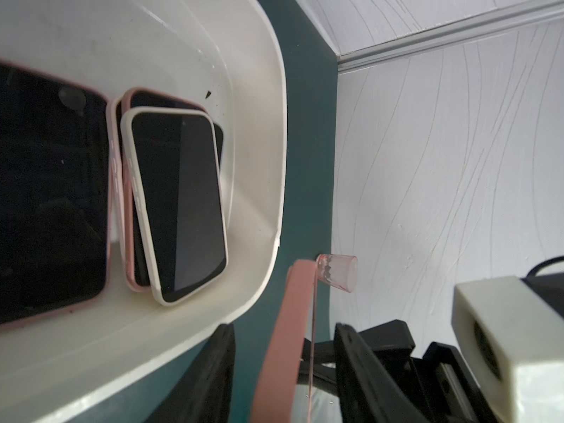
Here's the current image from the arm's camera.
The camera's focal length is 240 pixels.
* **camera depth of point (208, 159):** 9.3 inches
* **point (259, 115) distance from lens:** 10.3 inches
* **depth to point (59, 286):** 6.5 inches
